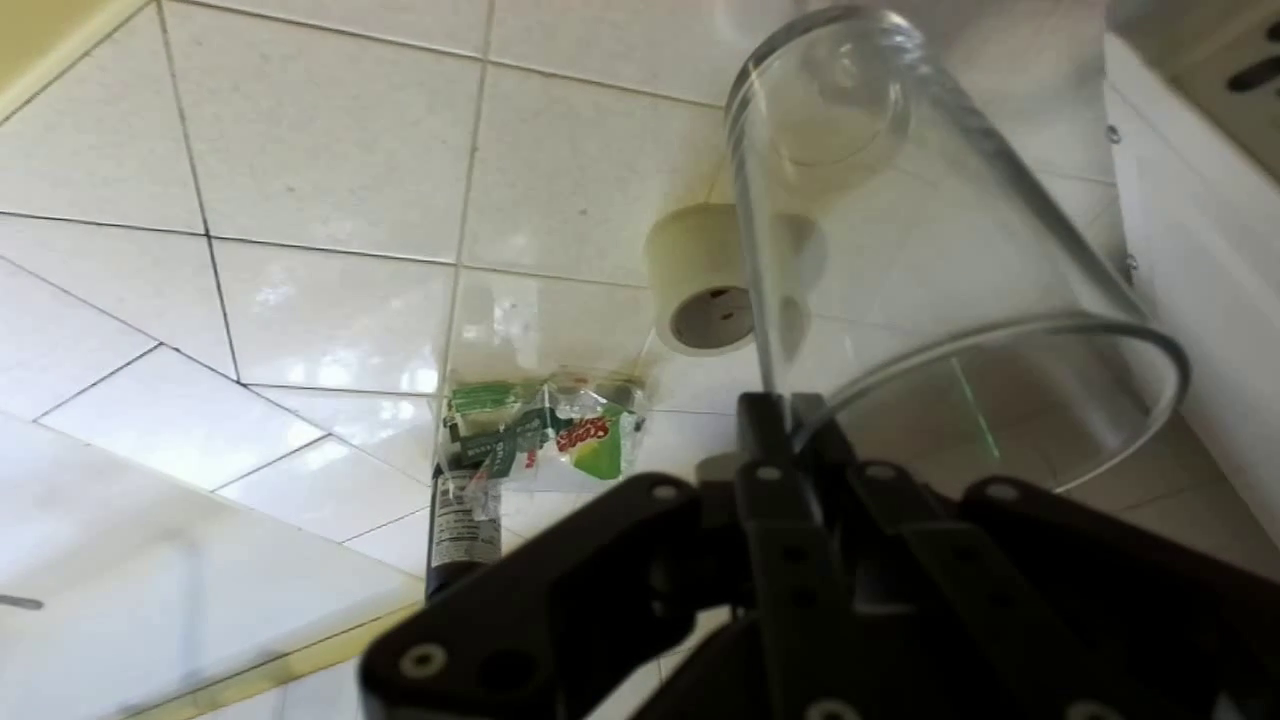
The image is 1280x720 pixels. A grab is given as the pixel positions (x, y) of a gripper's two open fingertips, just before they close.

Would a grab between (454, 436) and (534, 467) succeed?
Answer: Yes

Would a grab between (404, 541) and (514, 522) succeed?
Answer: Yes

